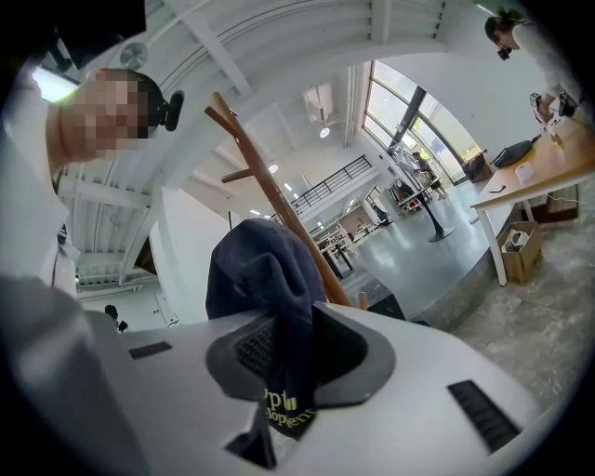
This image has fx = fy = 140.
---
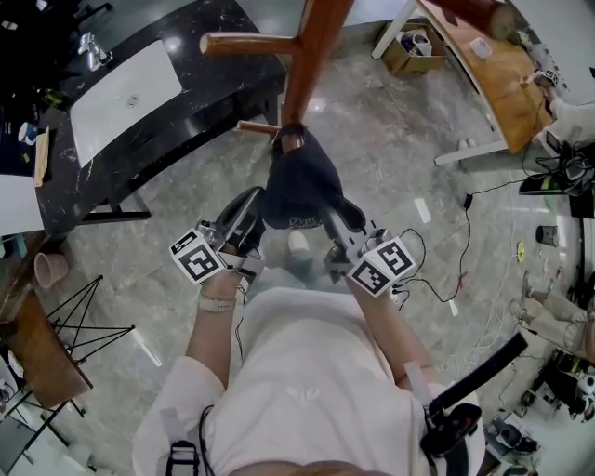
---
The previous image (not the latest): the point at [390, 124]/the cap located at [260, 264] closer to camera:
cap located at [260, 264]
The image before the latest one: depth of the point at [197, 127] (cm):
114.5
